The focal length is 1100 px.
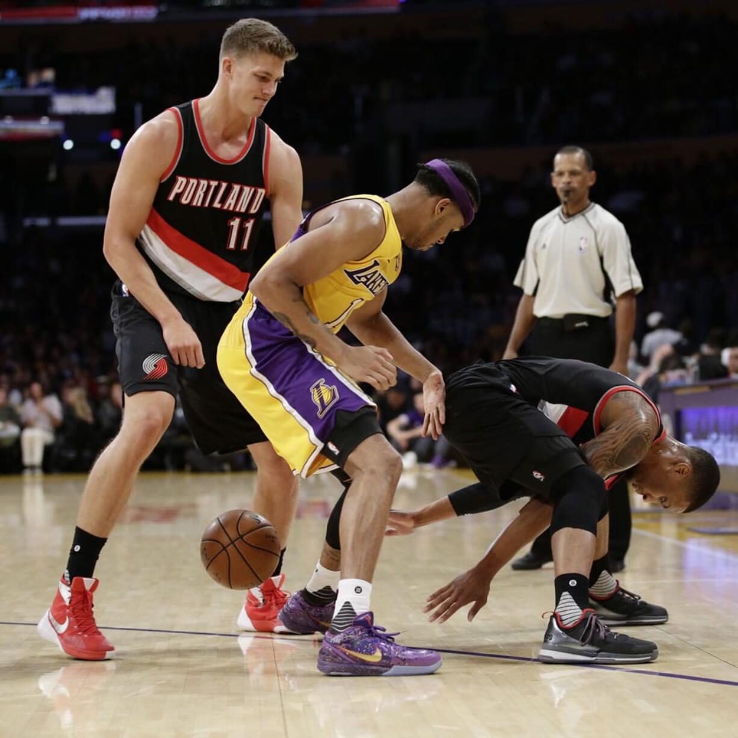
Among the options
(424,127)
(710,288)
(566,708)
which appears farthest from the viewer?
(424,127)

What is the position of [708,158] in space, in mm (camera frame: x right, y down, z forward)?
(6335, -3929, 20469)

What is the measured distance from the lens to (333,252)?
3525mm

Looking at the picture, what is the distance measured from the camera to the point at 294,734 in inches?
107

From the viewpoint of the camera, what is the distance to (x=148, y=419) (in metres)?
3.80

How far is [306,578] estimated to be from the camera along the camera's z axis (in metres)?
5.54

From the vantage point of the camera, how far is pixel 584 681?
326 cm

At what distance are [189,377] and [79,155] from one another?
2149 centimetres

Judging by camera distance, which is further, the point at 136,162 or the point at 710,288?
the point at 710,288

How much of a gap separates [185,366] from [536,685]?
1.73m

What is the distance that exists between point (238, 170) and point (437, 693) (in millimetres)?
2084

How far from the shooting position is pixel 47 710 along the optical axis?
3.01 m

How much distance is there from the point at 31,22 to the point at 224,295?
945 inches

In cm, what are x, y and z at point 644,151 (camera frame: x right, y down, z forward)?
(544, -429, 2164)

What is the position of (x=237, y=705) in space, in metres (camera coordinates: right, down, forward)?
(-0.37, 0.94, 3.06)

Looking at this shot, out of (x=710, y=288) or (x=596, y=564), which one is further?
(x=710, y=288)

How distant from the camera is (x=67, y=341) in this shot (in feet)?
67.2

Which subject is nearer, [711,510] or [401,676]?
[401,676]

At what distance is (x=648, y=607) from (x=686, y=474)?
2.06 feet

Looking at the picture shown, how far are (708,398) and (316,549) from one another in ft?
11.9

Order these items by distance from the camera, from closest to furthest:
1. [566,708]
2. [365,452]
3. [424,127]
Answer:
[566,708], [365,452], [424,127]

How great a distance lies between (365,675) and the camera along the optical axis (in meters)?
3.39

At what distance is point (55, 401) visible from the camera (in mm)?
16562
